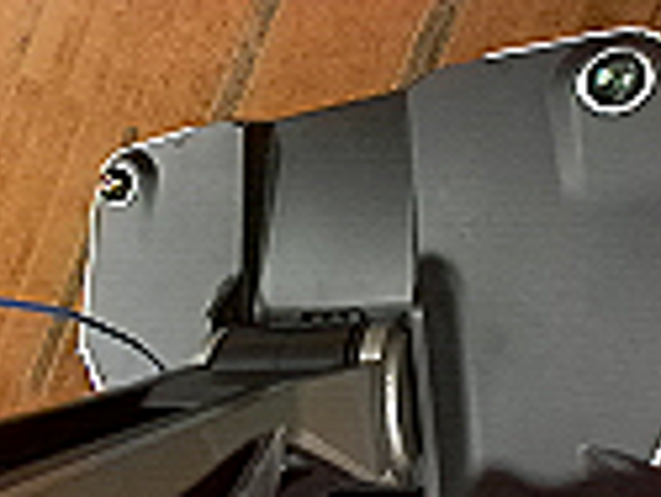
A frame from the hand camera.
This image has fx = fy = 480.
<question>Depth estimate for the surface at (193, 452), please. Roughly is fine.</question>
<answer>Its depth is about 19 centimetres.</answer>
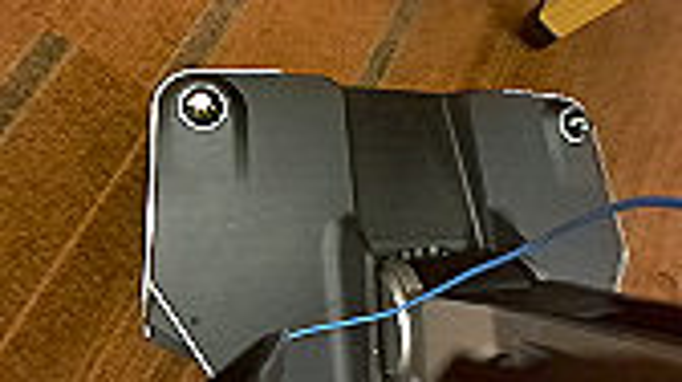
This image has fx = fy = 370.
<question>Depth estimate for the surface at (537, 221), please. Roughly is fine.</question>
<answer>Its depth is about 52 centimetres.</answer>
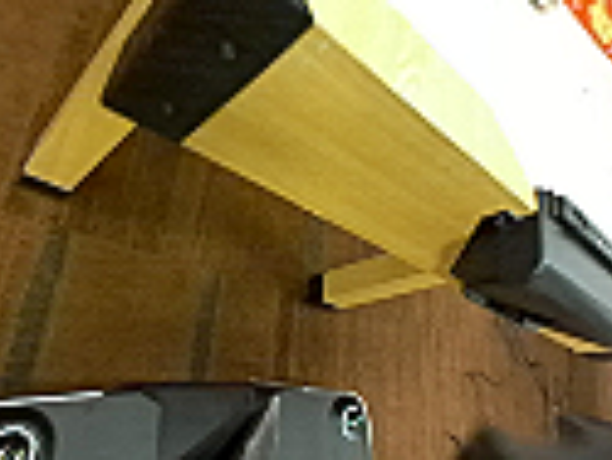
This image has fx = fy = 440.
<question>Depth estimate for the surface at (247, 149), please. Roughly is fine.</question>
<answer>Its depth is about 30 centimetres.</answer>
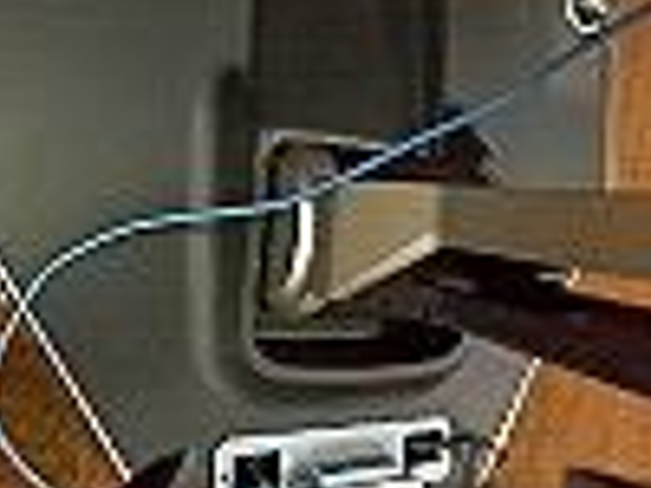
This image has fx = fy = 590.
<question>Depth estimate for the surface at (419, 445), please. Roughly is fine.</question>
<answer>Its depth is about 54 centimetres.</answer>
